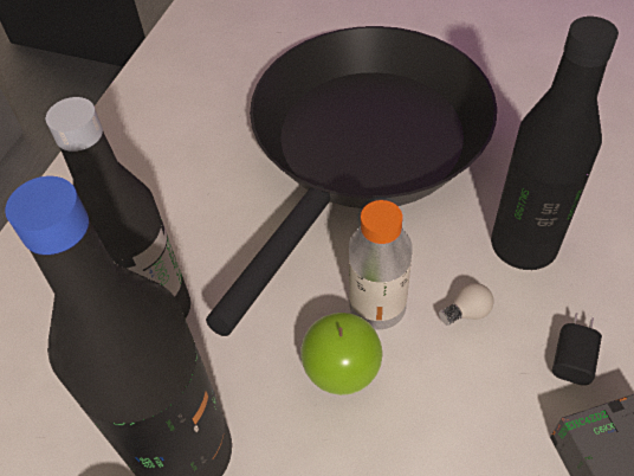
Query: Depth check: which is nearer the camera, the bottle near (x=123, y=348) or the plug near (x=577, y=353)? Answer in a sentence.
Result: The bottle is nearer.
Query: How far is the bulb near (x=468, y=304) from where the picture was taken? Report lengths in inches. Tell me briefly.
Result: Maybe 22.6 in.
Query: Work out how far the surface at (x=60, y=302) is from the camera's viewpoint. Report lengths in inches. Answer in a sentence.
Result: I'd say 13.4 in.
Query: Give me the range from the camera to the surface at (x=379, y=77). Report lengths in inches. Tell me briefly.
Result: Roughly 30.4 in.
